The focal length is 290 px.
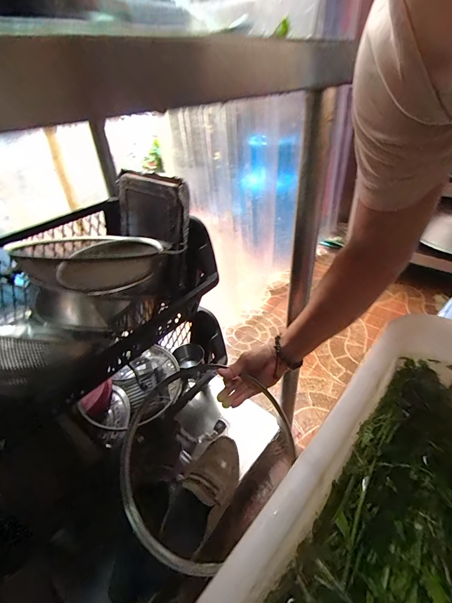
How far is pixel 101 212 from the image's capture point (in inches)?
27.08

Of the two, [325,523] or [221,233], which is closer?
[325,523]

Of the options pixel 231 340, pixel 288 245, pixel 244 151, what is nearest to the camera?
pixel 244 151

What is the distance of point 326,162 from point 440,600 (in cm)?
41.9

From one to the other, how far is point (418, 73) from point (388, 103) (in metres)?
0.03

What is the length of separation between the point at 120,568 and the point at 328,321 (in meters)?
0.59

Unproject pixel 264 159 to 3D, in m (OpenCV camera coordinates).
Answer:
(0.127, -0.465, 0.966)

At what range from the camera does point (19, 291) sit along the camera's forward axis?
596 millimetres

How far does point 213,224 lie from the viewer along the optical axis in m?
0.86

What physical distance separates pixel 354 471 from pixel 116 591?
53.7 centimetres

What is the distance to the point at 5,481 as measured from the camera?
0.50 metres

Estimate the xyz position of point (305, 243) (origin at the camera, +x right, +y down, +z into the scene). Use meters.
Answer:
(0.120, -0.088, 0.446)

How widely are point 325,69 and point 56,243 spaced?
55.7 cm

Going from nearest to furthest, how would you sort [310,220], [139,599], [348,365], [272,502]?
1. [272,502]
2. [310,220]
3. [139,599]
4. [348,365]

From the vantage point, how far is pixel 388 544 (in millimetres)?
233

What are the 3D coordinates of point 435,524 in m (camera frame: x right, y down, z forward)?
(0.171, 0.182, 0.241)

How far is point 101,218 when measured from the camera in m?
0.70

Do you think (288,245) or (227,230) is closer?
(227,230)

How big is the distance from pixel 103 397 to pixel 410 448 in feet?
1.98

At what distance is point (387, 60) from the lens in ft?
0.62

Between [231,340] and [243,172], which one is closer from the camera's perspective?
[243,172]

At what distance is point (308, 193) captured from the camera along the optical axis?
1.299 ft

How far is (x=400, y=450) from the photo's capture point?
0.913ft
